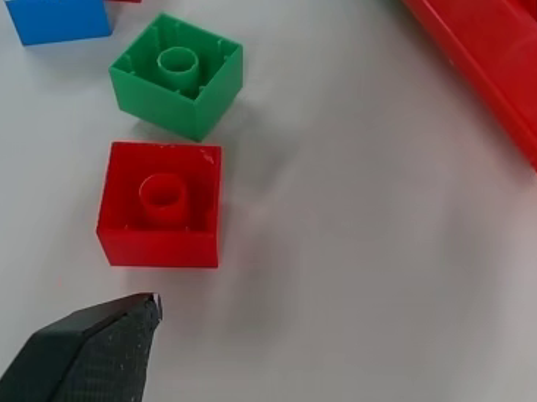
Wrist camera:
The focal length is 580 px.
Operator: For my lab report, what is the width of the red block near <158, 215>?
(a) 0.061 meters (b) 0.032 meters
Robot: b
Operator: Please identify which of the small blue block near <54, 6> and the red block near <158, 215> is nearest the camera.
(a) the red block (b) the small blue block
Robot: a
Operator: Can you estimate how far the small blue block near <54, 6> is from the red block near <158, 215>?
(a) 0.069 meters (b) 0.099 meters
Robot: b
